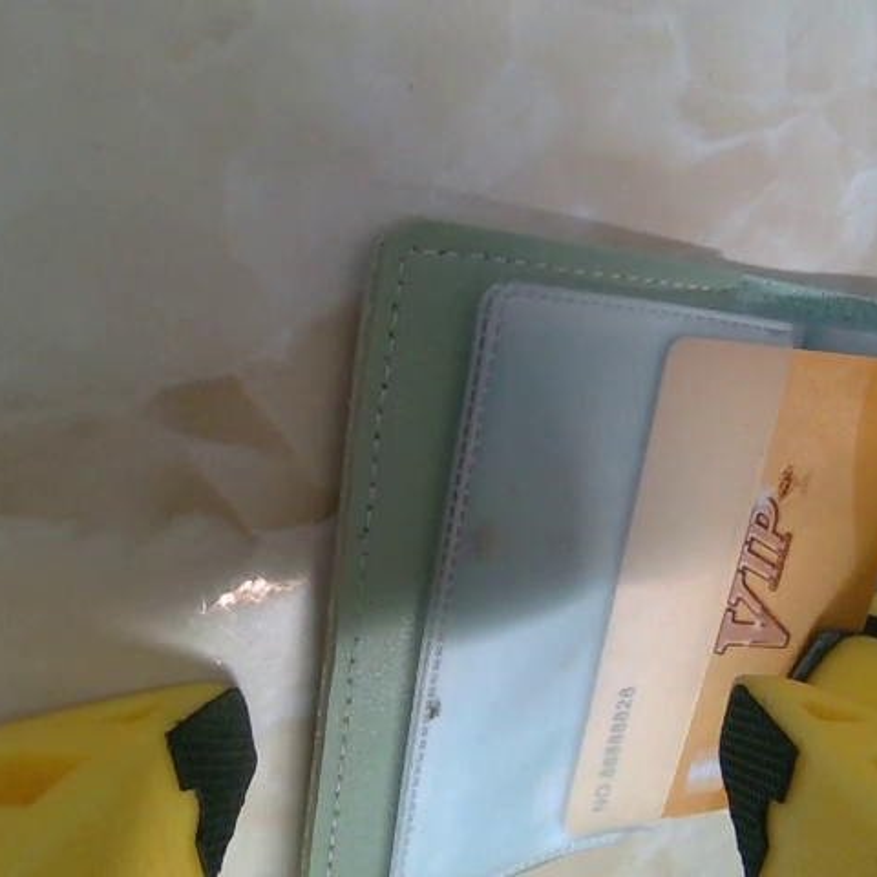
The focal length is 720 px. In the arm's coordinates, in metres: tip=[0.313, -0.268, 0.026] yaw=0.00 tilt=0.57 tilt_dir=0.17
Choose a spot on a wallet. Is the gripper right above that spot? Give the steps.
Wallet: at (443, 762)
Spot straight below the gripper: (447, 671)
Gap right in the picture: about 0.000 m
Gap up in the picture: about -0.017 m
Picture right, in the arm's axes = (cos(yaw), sin(yaw)) = (cos(0.00), sin(0.00)) = (1.000, 0.000)
Picture up, in the arm's axes = (-sin(yaw), cos(yaw)) = (0.000, 1.000)
Move = gap right * picture right + gap up * picture up = 0.000 * (1.000, 0.000) + (-0.017) * (0.000, 1.000) = (0.000, -0.017) m
Goal = tip + move = (0.313, -0.268) + (0.000, -0.017) = (0.313, -0.285) m
Distance to move = sqrt(0.000^2 + (-0.017)^2) = 0.017 m
Lined up (within 0.02 m)? 0.017 < 0.02, so yes
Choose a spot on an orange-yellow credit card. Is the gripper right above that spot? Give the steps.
Orange-yellow credit card: at (784, 452)
Spot straight below the gripper: (447, 671)
Gap right in the picture: about 0.054 m
Gap up in the picture: about 0.026 m
Picture right, in the arm's axes = (cos(yaw), sin(yaw)) = (cos(0.00), sin(0.00)) = (1.000, 0.000)
Picture up, in the arm's axes = (-sin(yaw), cos(yaw)) = (0.000, 1.000)
Move = gap right * picture right + gap up * picture up = 0.054 * (1.000, 0.000) + 0.026 * (0.000, 1.000) = (0.054, 0.026) m
Goal = tip + move = (0.313, -0.268) + (0.054, 0.026) = (0.367, -0.242) m
Distance to move = sqrt(0.054^2 + 0.026^2) = 0.060 m
Lined up (within 0.02 m)? 0.060 >= 0.02, so no
